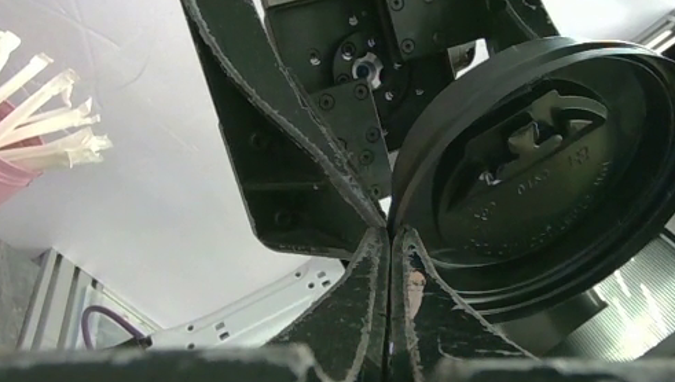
the depth at the point at column 189, row 260, in cm? Round it. Answer: 88 cm
Camera-to-point at column 110, row 261 range, in cm? Round it. Answer: 85 cm
How far are the point at column 110, row 261 and the point at column 235, row 2 from each other, in cm? Round it. Answer: 72 cm
How much further away from here is the point at column 15, row 238 than the point at column 235, row 2, in cm? Round it. Answer: 58 cm
camera to the point at column 24, row 180 distance pls
[cm] Round it. Answer: 58 cm
I need the actual distance from the point at column 146, row 184 to the point at column 189, row 260, not the on-screen one. [cm] Round it. Answer: 14 cm
camera distance: the point at column 509, row 195 less than the point at column 146, row 184? Answer: Yes
